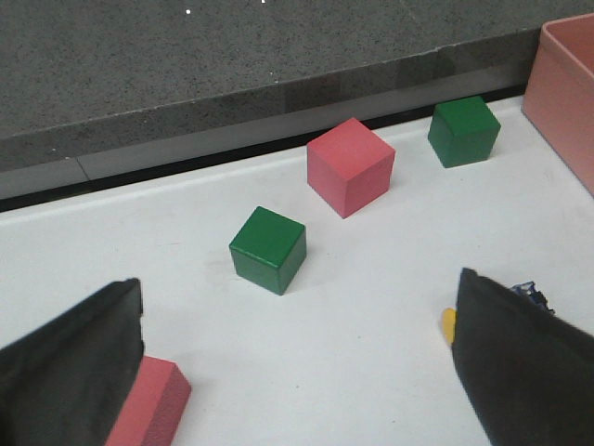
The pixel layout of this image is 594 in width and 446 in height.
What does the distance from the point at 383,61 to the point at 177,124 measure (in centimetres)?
21.2

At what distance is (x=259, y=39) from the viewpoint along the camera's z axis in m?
0.485

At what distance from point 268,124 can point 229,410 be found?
10.91 inches

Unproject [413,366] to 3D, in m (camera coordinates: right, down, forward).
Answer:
(0.092, 0.130, 0.364)

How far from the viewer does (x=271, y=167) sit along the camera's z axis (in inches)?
19.69

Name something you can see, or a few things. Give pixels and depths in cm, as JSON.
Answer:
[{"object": "pink cube", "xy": [351, 165], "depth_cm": 41.8}, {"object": "green cube", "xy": [270, 248], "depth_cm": 37.9}]

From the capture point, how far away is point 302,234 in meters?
0.391

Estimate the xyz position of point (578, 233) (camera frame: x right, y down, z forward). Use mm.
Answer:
(262, 29, 428)

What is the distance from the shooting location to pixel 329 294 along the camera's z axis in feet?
1.332

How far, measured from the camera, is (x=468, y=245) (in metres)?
0.428

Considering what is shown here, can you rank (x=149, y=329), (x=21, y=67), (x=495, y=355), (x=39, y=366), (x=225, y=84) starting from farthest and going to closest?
(x=21, y=67)
(x=225, y=84)
(x=149, y=329)
(x=495, y=355)
(x=39, y=366)

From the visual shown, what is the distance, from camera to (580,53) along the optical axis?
19.34 inches

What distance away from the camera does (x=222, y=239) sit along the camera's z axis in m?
0.446

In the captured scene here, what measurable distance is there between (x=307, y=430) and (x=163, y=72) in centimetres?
35.2

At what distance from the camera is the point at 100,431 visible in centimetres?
8.4

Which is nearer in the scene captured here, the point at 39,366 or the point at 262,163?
the point at 39,366

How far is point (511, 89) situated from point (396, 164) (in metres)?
0.178

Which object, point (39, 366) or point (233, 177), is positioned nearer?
point (39, 366)
